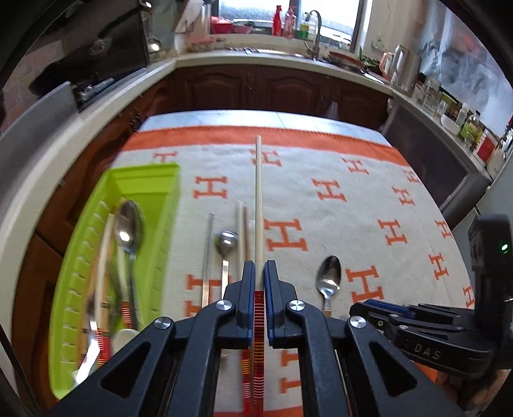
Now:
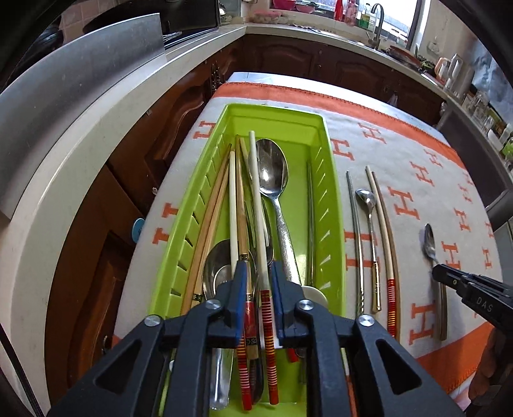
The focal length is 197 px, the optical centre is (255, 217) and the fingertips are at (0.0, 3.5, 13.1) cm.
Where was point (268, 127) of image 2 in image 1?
[144, 183]
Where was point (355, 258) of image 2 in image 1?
[200, 305]
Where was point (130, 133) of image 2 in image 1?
[49, 206]
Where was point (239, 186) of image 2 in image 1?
[107, 247]
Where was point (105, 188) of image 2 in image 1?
[38, 251]
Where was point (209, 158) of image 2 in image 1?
[86, 227]
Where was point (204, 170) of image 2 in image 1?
[81, 238]
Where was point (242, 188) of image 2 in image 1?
[110, 247]
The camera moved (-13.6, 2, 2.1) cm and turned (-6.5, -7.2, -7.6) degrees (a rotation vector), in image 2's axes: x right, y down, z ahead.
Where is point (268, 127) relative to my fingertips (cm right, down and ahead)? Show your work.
In image 1: (144, 183)
Lens distortion: too large to triangulate
Estimated depth ≈ 23.0 cm
Right of the camera ≈ 1.7 cm
Down from the camera ≈ -11.3 cm
Offset = (right, down, depth) - fingertips = (1.7, -11.3, 23.0) - (0.0, 3.5, 13.1) = (1.7, -14.8, 9.9) cm
Between the fingers? no
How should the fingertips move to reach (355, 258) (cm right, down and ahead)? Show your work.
In image 1: (200, 305)
Lens distortion: too large to triangulate
Estimated depth ≈ 16.8 cm
Right of the camera ≈ 9.5 cm
Down from the camera ≈ 3.9 cm
Offset = (right, down, depth) - fingertips = (9.5, 3.9, 16.8) - (0.0, 3.5, 13.1) = (9.5, 0.4, 3.7) cm
Between the fingers? no
